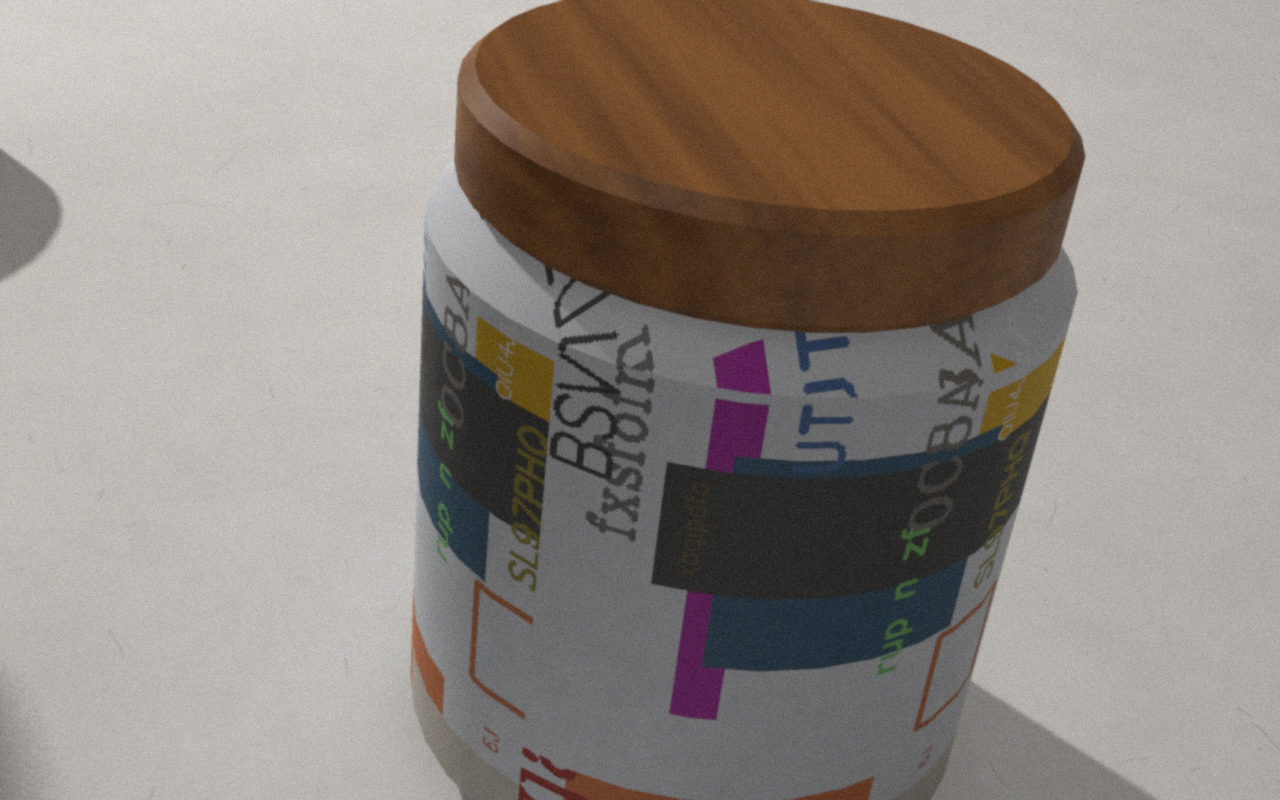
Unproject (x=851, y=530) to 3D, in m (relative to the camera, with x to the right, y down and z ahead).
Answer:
(0.025, 0.015, 0.183)

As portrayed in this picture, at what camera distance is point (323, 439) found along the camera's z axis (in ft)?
1.002

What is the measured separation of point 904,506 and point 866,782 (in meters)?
0.047

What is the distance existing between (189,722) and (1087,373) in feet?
0.711

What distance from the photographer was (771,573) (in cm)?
18.4

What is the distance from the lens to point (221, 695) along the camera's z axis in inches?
9.57

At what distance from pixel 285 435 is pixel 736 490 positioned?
151mm

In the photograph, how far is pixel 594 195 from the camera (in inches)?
6.67

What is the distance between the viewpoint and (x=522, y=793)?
21.2 cm

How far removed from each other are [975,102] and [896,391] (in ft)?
0.152

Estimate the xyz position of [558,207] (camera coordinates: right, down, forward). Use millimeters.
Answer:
(-9, -21, 173)

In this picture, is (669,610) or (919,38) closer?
(669,610)

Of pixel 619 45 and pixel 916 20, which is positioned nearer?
pixel 619 45

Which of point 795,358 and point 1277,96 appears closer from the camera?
point 795,358

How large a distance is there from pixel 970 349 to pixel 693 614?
4.5 cm

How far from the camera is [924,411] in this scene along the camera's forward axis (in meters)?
0.177

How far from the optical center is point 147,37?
48.2cm

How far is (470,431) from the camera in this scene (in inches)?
7.62

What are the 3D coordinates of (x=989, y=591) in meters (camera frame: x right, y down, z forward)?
(0.047, 0.026, 0.212)

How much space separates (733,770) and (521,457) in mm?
50

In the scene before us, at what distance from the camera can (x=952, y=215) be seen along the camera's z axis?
16.9 cm

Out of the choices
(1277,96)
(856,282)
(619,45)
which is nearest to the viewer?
(856,282)

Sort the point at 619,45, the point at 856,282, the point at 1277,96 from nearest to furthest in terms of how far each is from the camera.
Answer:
the point at 856,282 → the point at 619,45 → the point at 1277,96
